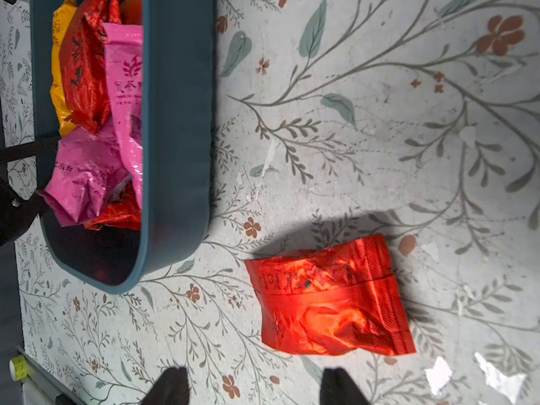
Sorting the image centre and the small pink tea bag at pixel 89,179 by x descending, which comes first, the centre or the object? the centre
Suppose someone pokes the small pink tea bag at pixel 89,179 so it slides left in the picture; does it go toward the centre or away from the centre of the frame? away from the centre
